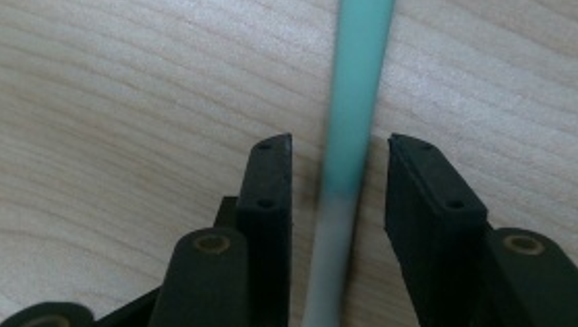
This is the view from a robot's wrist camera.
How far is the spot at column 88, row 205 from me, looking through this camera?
About 0.120 m.
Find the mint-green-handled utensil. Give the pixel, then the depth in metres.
column 363, row 50, 0.109 m
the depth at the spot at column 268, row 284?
About 0.077 m.
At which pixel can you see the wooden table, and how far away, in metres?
column 75, row 102, 0.118 m
